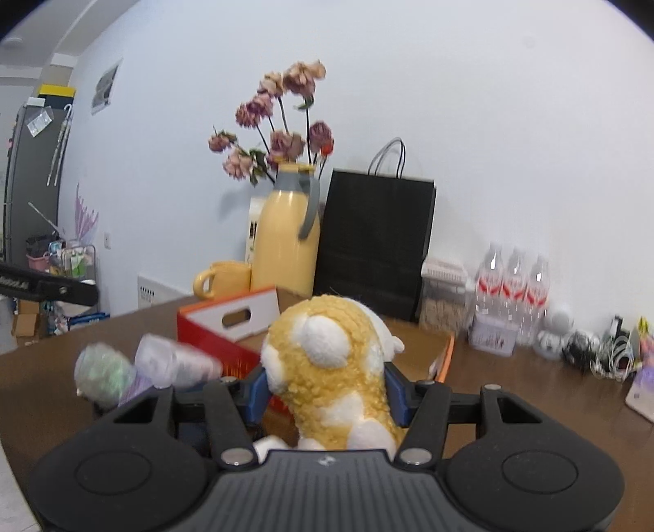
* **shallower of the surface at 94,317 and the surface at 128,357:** The surface at 128,357
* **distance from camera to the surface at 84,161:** 55.0 inches
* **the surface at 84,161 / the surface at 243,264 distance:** 71.1 inches
